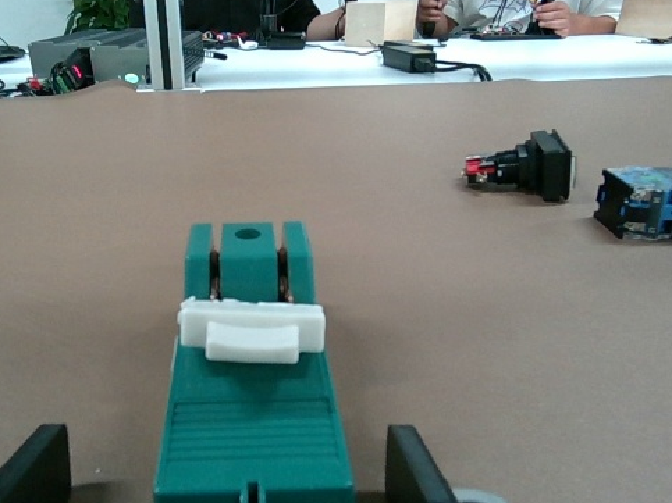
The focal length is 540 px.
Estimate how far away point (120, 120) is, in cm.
54.8
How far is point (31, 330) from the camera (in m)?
0.221
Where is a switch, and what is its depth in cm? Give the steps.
Pixel: (252, 420)
Edges: (169, 399), (336, 399)
Apparent size = 336 - 169 = 167 px
True size: about 4.3 cm
Distance from the camera = focal length * true size / apparent size = 540 * 4.3 / 167 = 13.9 cm
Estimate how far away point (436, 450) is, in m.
0.161
